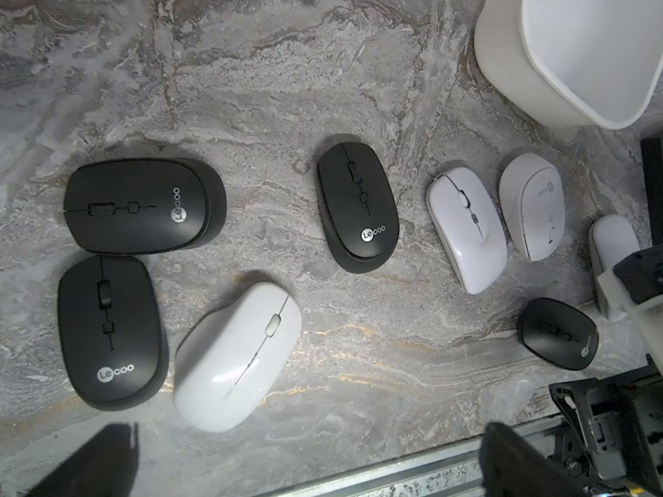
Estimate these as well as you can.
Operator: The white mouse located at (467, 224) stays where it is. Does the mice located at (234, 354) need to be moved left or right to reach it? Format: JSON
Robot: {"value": "right"}
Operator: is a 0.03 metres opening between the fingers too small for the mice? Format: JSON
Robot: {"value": true}
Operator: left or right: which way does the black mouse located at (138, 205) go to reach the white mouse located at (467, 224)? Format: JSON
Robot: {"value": "right"}
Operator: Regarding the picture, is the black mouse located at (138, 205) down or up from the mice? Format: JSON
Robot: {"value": "up"}
